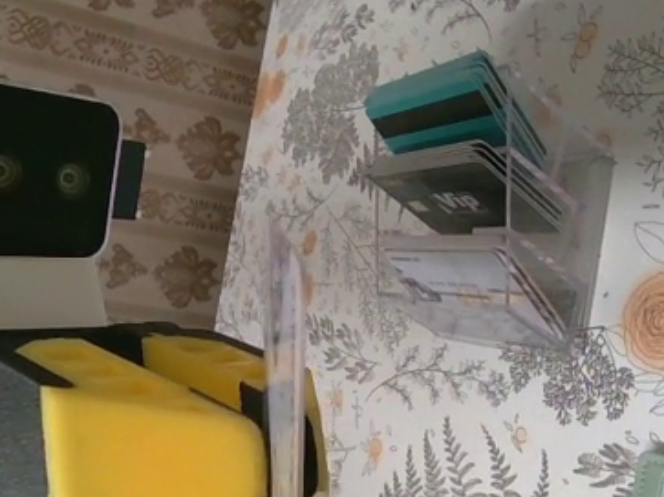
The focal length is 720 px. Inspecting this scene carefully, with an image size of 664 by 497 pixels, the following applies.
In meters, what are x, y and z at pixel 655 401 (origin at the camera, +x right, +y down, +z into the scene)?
(0.128, 0.061, 0.286)

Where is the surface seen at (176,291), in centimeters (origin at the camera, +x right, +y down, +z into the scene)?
(-17.1, 4.8, 77.5)

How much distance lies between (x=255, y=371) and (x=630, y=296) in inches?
8.24

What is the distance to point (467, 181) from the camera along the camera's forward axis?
0.324 metres

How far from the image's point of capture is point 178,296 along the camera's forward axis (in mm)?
776

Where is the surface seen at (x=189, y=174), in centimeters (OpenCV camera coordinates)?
(-15.4, -7.9, 77.2)

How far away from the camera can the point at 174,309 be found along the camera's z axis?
77.5cm

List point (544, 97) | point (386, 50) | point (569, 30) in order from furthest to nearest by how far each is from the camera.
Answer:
1. point (386, 50)
2. point (569, 30)
3. point (544, 97)

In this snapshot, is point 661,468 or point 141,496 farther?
point 661,468

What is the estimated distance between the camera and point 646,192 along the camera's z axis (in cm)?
30.9

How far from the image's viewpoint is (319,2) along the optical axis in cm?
63.1

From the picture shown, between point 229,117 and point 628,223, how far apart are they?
1.796 feet

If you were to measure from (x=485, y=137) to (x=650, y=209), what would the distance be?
0.244 feet

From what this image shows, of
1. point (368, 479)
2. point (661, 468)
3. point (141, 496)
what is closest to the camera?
point (141, 496)

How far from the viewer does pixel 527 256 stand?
0.309 m

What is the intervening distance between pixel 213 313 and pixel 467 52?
45.8cm

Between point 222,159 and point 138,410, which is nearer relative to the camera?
point 138,410

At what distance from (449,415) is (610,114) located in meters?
0.173

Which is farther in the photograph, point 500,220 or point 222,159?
point 222,159

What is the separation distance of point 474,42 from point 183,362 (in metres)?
0.331

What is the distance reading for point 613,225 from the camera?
1.053 feet

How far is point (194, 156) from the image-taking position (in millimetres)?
773

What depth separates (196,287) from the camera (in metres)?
0.785
